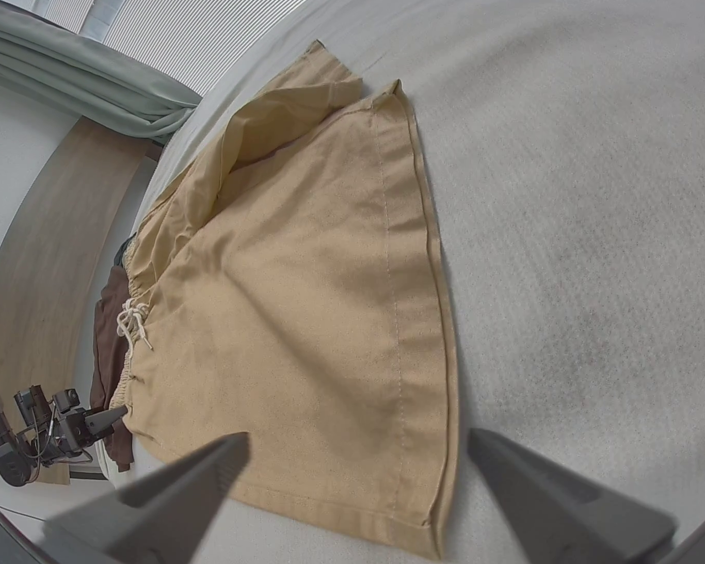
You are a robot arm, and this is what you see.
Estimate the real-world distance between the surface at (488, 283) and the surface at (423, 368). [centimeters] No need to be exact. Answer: approx. 4 cm
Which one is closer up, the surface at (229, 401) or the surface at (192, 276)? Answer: the surface at (229, 401)
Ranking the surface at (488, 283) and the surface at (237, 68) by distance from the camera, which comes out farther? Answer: the surface at (237, 68)
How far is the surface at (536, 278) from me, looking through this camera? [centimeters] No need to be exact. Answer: approx. 8 cm
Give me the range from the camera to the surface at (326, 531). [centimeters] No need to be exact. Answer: approx. 10 cm
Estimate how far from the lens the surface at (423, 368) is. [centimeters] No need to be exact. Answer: approx. 10 cm
